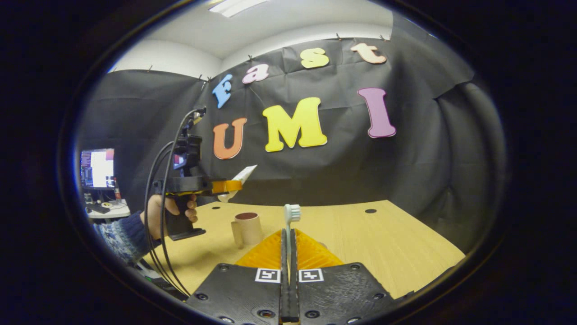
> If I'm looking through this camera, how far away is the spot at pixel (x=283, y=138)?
around 801 mm
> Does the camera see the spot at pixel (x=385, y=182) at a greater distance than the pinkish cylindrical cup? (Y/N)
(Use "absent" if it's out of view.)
Y
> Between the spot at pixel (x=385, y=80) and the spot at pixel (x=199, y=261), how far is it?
around 1118 mm
